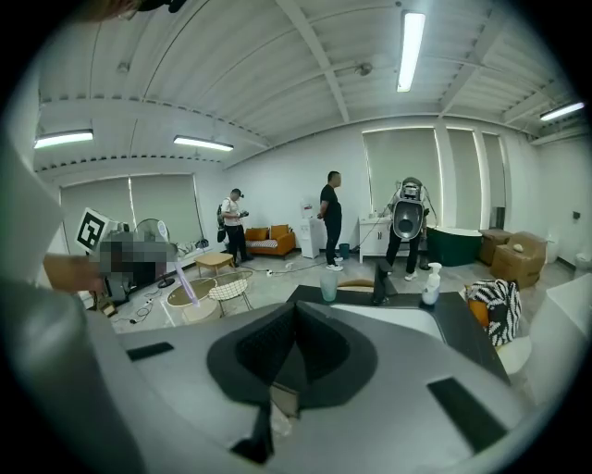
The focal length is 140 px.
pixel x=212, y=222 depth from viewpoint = 3.850 m
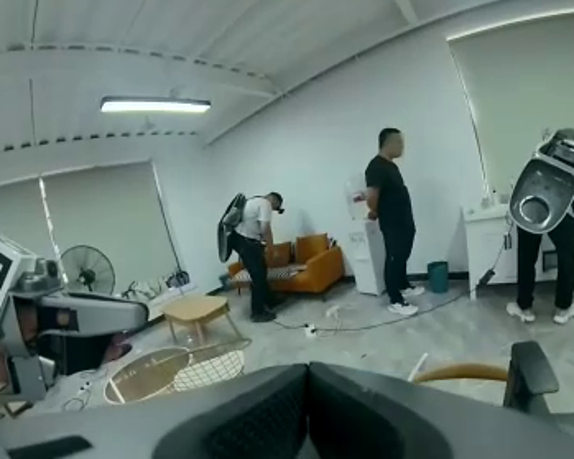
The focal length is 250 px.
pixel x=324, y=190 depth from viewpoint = 3.135 m
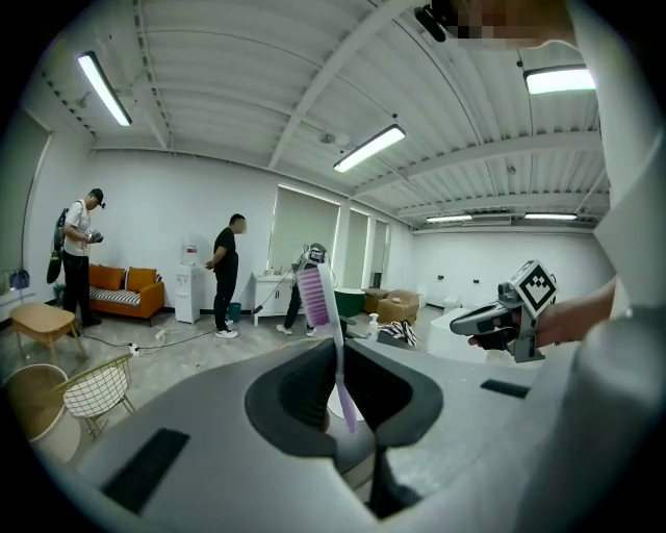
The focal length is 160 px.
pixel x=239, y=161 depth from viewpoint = 2.116 m
